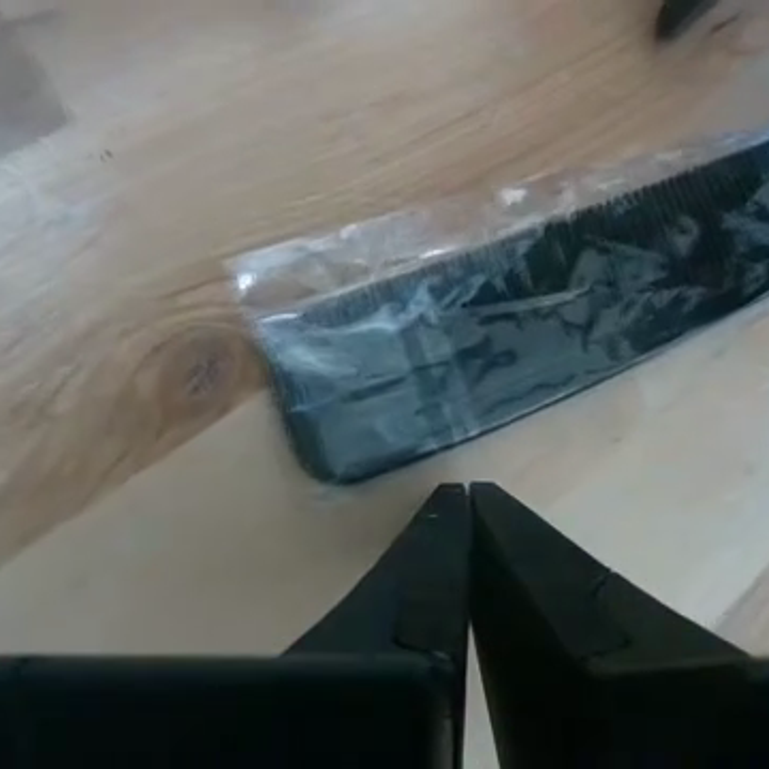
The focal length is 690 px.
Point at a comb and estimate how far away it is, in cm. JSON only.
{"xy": [547, 278], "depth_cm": 12.2}
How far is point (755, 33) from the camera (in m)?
0.145
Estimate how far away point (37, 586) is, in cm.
8.9
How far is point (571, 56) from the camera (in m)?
0.126
